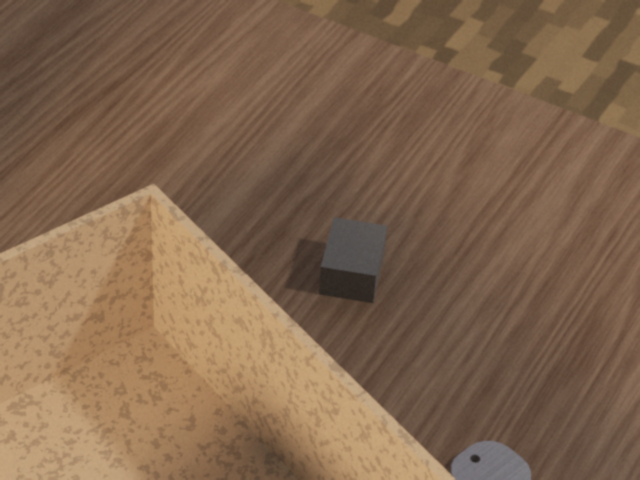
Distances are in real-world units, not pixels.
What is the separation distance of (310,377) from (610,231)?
208 millimetres

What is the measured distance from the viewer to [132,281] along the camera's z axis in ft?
2.227

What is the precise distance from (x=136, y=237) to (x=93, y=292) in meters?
0.027

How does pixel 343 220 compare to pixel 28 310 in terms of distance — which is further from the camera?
pixel 343 220

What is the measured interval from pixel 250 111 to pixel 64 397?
0.193 m

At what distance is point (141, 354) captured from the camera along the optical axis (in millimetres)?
693

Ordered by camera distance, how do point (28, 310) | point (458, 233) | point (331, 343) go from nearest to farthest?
point (28, 310)
point (331, 343)
point (458, 233)

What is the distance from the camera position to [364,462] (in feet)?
1.975

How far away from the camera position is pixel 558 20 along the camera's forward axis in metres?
2.140

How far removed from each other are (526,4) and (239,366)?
61.83 inches

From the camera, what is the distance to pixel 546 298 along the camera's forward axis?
73.1 centimetres

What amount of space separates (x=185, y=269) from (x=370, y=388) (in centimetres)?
9.1

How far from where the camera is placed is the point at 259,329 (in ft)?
2.056

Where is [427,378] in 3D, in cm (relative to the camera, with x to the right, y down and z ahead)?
(4.3, 5.5, 69.6)

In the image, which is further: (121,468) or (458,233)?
(458,233)

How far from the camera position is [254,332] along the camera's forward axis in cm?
63.1

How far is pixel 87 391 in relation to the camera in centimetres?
67.8

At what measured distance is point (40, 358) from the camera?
67.1 centimetres

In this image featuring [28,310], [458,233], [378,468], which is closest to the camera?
[378,468]

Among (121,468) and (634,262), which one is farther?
(634,262)

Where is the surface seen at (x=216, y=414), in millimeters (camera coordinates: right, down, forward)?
(-40, 67, 673)

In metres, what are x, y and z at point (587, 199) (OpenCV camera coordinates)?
(0.119, -0.018, 0.778)
